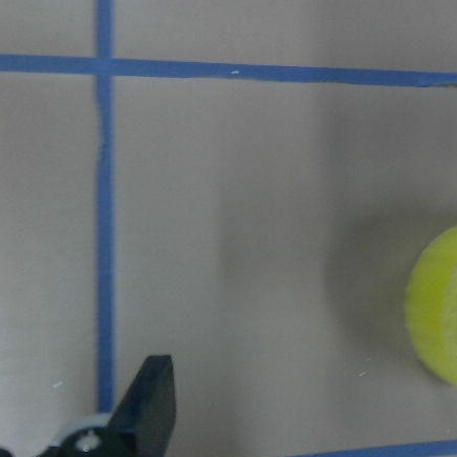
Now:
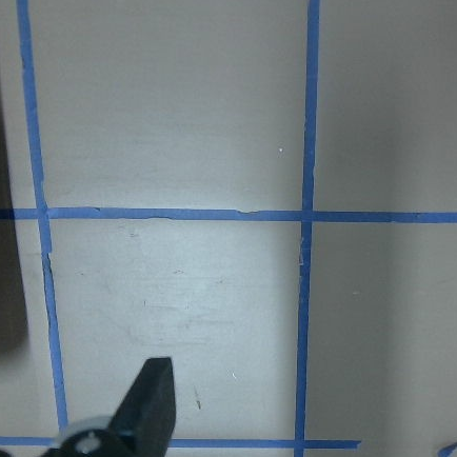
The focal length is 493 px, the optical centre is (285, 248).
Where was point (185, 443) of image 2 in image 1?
out of view
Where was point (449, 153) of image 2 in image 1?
[315, 366]
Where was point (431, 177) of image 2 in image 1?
[294, 402]
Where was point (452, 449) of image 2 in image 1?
out of view
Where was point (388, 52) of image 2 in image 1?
[215, 234]
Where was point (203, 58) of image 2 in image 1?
out of view
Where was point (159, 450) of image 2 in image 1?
on the gripper
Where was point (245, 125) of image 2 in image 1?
[2, 350]
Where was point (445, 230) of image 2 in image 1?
out of view
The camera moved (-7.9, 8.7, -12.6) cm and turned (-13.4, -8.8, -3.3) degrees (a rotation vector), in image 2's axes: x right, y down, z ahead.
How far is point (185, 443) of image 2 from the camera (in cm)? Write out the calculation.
Match in image 1: out of view, so can't triangulate
Depth by eye ≈ 49.8 cm
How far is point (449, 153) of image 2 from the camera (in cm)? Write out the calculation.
Match in image 1: (315, 366)
Lens distortion: small
Corrected for the turn = (315, 366) rotated by (13.4, 8.8, 3.3) degrees = (387, 253)
Disparity in y = 253 - 153 = 100 px
Pixels from centre = 253 - 248 = 5 px
Depth = (focal length · move down - pixels from centre · move ahead) / disparity = (493 · 8.7 - 5 · (-12.6)) / 100 = (4289.1 - (-63)) / 100 = 4352.1 / 100 = 43.5 cm
